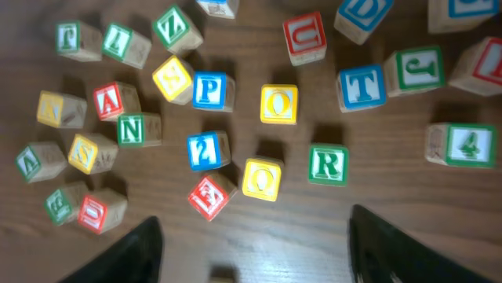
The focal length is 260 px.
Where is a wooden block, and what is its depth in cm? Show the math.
Pixel: (303, 30)
Endpoints: (286, 43), (324, 34)
Apparent size = √((324 - 286)² + (43 - 34)²) = 39 px
Physical size ≈ 3.0 cm
Depth = focal length · physical size / apparent size = 260 · 3.0 / 39 = 20.0 cm
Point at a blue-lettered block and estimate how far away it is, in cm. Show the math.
Pixel: (361, 86)
Endpoints: (338, 92), (383, 84)
Apparent size = √((383 - 338)² + (92 - 84)²) = 46 px
Physical size ≈ 3.3 cm
Depth = focal length · physical size / apparent size = 260 · 3.3 / 46 = 18.7 cm
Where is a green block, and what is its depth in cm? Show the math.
Pixel: (328, 159)
Endpoints: (309, 163), (348, 166)
Apparent size = √((348 - 309)² + (166 - 163)²) = 39 px
Physical size ≈ 3.0 cm
Depth = focal length · physical size / apparent size = 260 · 3.0 / 39 = 20.0 cm
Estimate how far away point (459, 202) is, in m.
0.21
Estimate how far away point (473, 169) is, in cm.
20.6
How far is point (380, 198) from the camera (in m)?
0.22
